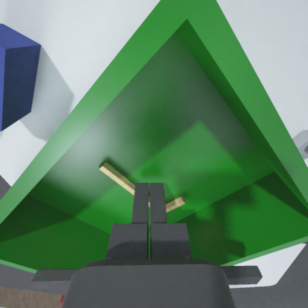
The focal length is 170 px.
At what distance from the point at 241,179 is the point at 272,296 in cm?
38.8

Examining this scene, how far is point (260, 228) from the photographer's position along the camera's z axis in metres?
0.129

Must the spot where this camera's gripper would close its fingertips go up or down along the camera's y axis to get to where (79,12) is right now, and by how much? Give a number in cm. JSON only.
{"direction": "up", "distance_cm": 9.9}

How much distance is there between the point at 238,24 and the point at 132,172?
0.120 meters

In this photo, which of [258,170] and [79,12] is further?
[258,170]

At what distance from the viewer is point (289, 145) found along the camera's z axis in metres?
0.067

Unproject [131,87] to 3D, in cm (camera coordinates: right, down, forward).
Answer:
(-1.4, -4.1, 10.5)

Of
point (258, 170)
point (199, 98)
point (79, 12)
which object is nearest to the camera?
point (79, 12)

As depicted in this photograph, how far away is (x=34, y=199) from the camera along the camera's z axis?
0.165 meters

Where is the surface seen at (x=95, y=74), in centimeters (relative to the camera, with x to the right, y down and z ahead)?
(-3.6, -4.9, 10.3)

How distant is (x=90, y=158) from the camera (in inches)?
5.41

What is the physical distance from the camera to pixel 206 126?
0.121 m

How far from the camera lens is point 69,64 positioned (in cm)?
10.0

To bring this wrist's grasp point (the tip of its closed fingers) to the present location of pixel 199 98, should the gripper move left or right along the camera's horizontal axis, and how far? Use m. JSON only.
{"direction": "right", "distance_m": 0.033}

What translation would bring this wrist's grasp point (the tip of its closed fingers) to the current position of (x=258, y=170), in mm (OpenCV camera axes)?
(94, -13, 1)

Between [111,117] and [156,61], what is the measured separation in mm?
46

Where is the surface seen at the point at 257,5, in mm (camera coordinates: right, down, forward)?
(52, -75, 85)

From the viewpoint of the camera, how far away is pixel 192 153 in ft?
0.442

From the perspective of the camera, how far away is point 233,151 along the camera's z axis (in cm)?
13.4

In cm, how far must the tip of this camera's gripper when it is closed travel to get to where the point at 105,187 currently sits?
4.3

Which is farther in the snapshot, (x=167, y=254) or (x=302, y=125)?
(x=302, y=125)

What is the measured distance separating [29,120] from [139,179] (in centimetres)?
9.5

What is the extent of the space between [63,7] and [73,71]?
0.098 ft

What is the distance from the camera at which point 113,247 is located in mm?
94

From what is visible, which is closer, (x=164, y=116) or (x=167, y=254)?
(x=167, y=254)

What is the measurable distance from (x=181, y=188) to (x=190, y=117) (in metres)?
0.071

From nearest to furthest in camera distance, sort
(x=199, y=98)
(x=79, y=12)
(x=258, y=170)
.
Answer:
(x=79, y=12) < (x=199, y=98) < (x=258, y=170)
